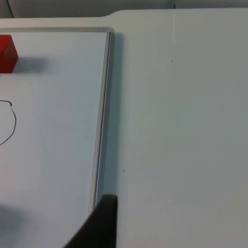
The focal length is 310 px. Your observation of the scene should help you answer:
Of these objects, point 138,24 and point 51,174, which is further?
point 138,24

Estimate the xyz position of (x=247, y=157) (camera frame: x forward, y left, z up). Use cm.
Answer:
(44.5, -17.5, -4.7)

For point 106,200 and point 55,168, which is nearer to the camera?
point 106,200

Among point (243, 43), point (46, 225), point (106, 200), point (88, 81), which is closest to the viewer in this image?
point (106, 200)

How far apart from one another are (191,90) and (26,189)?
12.20 inches

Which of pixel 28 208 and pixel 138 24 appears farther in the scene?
pixel 138 24

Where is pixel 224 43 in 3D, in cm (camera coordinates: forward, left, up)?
(62.8, -19.9, 16.0)

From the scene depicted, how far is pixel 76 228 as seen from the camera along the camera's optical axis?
0.385 metres

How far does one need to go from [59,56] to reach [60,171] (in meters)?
0.261

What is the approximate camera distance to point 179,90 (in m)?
0.543

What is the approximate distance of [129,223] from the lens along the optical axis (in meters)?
0.389

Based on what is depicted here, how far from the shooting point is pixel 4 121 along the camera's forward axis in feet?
1.655

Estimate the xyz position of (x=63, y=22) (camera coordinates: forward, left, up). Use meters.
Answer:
(0.696, 0.130, 0.219)

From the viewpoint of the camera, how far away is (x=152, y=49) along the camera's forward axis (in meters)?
0.626

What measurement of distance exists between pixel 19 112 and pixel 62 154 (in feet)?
0.381

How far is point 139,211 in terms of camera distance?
399mm

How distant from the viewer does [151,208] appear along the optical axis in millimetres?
401

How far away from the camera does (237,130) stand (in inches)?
18.85

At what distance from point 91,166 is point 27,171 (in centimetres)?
8.9

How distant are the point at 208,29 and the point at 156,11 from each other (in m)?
0.130

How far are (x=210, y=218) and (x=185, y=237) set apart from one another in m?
0.041

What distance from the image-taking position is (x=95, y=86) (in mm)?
551

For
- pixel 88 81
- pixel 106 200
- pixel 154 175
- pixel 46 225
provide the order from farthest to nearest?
pixel 88 81 > pixel 154 175 > pixel 46 225 > pixel 106 200
